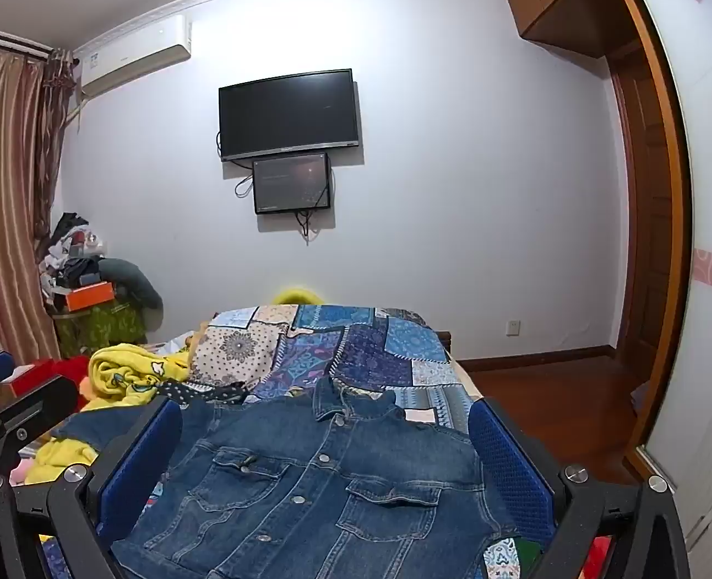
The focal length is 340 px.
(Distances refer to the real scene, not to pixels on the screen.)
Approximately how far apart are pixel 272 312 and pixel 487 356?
4.622 ft

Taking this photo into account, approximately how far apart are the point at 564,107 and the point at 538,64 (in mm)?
307

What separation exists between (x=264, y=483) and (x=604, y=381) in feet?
6.704

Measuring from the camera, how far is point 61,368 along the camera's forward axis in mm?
645

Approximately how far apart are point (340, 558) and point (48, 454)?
0.633 m

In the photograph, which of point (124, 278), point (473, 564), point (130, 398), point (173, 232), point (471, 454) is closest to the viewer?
point (473, 564)

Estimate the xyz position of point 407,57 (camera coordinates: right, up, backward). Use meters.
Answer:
(0.317, 1.277, -1.544)

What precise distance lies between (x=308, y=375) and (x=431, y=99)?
156.2cm

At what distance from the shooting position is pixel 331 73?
1508 millimetres

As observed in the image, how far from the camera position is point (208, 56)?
4.984ft

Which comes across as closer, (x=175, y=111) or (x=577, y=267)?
(x=175, y=111)

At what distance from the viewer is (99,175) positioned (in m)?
1.648

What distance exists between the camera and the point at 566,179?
1.684 m

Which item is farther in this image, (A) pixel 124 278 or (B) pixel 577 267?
(B) pixel 577 267

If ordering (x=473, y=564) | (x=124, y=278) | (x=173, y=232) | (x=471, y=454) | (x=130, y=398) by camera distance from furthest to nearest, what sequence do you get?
(x=173, y=232)
(x=124, y=278)
(x=130, y=398)
(x=471, y=454)
(x=473, y=564)

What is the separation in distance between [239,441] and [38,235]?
2109mm

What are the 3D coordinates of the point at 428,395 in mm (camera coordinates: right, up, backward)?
(167, -235, -729)

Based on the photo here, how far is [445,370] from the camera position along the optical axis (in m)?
0.882

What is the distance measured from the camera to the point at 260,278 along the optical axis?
1.812 metres

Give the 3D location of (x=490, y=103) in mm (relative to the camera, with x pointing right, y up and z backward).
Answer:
(777, 1044, -1599)

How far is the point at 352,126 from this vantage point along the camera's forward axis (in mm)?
1576

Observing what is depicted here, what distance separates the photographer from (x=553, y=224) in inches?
68.70

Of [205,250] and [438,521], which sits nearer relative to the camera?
[438,521]
